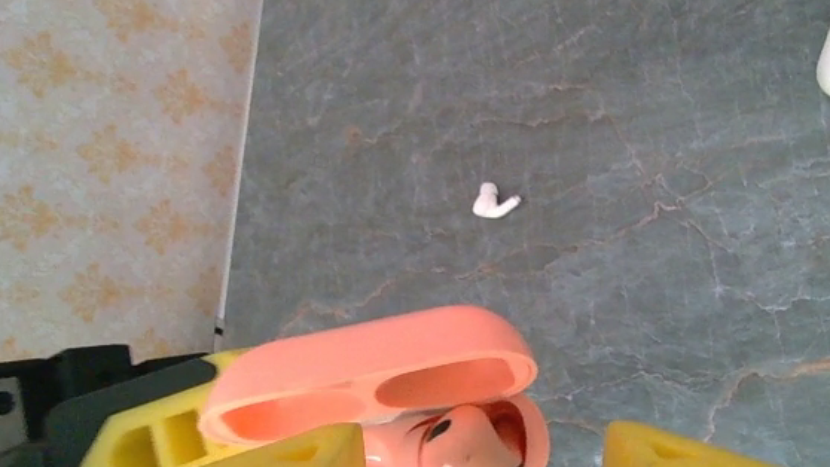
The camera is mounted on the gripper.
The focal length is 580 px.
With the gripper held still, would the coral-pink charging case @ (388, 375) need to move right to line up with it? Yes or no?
Yes
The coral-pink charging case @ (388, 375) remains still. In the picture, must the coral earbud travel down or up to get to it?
Up
